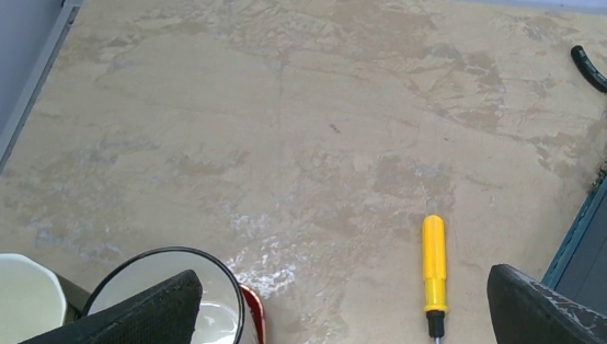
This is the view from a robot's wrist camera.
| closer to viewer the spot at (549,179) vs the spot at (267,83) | the spot at (549,179) |
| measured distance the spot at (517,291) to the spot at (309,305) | 0.269 m |
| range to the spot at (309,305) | 0.367 m |
